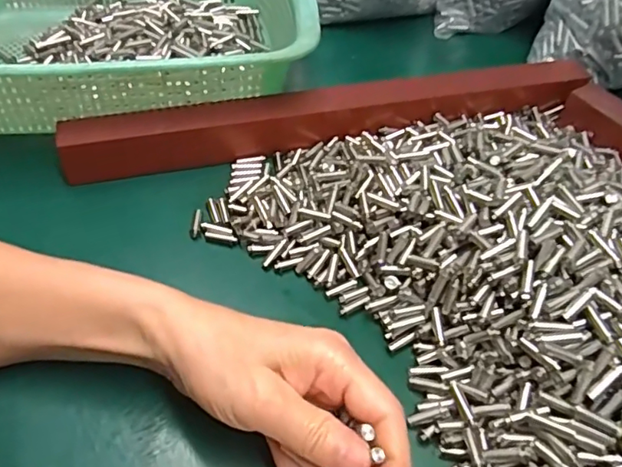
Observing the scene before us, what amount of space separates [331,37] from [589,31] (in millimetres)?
222

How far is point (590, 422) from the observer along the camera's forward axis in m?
0.26

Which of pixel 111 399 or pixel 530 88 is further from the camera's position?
pixel 530 88

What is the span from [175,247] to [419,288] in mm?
155

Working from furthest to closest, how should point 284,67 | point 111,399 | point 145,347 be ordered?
point 284,67
point 111,399
point 145,347

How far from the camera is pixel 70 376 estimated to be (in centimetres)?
28.6

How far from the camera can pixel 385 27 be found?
539mm

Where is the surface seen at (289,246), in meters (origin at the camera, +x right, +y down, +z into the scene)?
(-0.014, 0.007, 0.347)

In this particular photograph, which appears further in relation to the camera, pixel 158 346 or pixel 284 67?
pixel 284 67

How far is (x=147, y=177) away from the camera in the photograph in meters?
0.38

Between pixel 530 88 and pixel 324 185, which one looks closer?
pixel 324 185

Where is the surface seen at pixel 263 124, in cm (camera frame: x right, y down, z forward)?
(-3.4, -7.7, 37.9)

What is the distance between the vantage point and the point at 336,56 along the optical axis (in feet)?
1.76

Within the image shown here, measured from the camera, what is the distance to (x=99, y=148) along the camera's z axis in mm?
351

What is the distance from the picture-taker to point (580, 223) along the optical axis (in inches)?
12.32

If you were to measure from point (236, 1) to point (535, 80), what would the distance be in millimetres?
283

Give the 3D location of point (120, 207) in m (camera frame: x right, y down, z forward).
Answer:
(-0.131, -0.018, 0.367)

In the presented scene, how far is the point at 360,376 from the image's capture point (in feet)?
0.78

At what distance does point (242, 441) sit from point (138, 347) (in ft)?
0.24

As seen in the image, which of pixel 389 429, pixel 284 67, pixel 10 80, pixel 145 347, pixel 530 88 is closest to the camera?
pixel 389 429

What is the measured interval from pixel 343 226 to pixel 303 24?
0.15 m

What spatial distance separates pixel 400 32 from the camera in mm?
544

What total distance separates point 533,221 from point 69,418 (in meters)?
0.26
